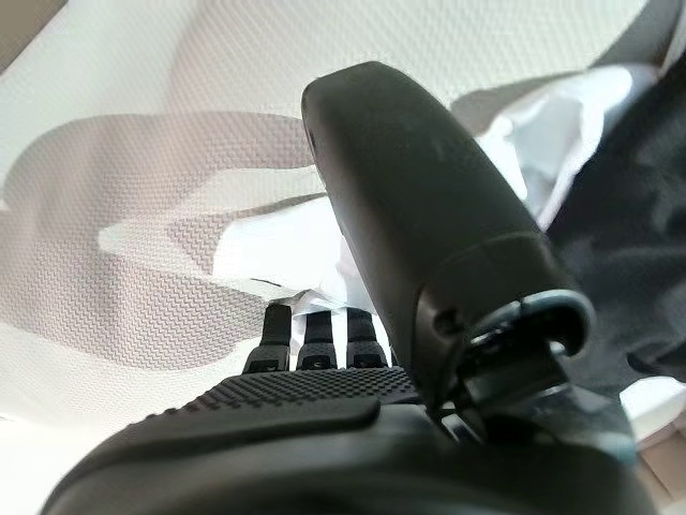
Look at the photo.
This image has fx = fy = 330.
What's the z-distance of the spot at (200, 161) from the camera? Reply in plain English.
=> In camera coordinates, the spot at (200, 161) has a depth of 18.2 centimetres.
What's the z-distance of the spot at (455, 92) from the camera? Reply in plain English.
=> In camera coordinates, the spot at (455, 92) has a depth of 15.5 centimetres.
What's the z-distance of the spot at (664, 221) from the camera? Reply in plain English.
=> In camera coordinates, the spot at (664, 221) has a depth of 13.2 centimetres.
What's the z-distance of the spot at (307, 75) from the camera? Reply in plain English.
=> In camera coordinates, the spot at (307, 75) has a depth of 16.2 centimetres.
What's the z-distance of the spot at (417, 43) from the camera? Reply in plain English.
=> In camera coordinates, the spot at (417, 43) has a depth of 15.4 centimetres.
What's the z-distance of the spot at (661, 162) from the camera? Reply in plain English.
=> In camera coordinates, the spot at (661, 162) has a depth of 13.2 centimetres.
